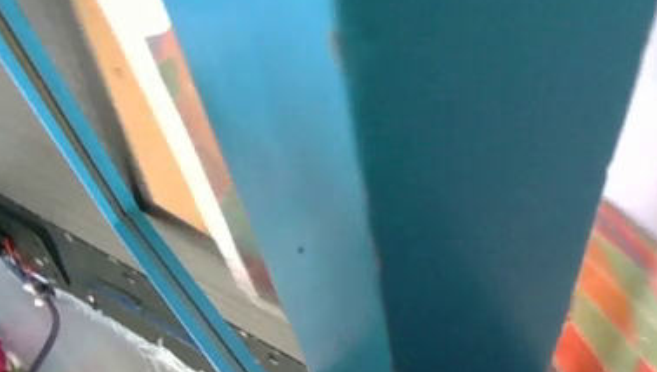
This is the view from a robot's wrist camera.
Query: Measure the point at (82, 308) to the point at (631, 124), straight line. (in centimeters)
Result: around 64.1 cm
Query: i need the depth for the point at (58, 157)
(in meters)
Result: around 0.554 m
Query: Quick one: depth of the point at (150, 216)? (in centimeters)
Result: around 50.8 cm
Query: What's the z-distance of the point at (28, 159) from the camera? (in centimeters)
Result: around 59.2 cm
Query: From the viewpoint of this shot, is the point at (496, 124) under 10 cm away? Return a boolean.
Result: true
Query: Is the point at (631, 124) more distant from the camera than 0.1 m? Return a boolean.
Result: true
